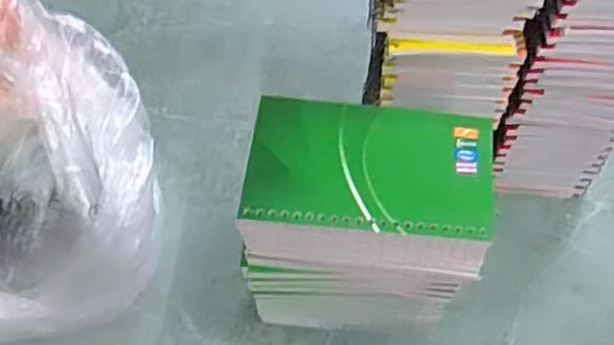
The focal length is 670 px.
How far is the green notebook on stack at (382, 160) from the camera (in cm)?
36.1
